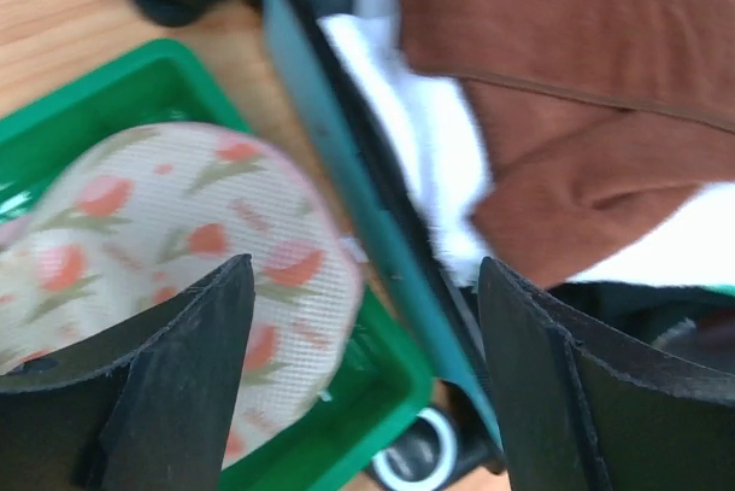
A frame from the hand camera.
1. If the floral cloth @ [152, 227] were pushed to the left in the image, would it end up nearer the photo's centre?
no
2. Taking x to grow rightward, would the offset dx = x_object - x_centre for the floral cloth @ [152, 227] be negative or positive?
negative
